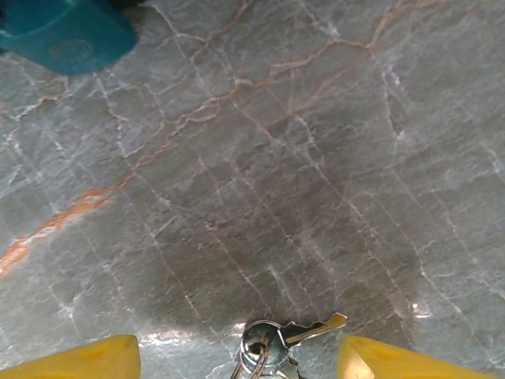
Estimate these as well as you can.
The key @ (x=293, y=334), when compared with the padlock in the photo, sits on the right.
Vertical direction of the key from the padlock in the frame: down
